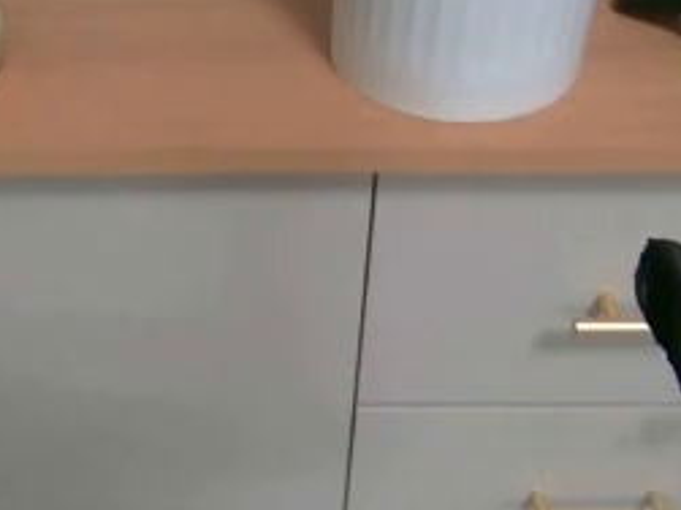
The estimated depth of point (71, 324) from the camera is 52.7 centimeters.
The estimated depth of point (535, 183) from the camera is 47.8 centimeters.
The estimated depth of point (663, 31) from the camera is 54.3 centimeters.
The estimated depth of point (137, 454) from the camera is 61.5 centimeters.
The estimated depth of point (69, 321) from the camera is 52.5 centimeters.
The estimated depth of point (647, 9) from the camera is 55.3 centimeters.
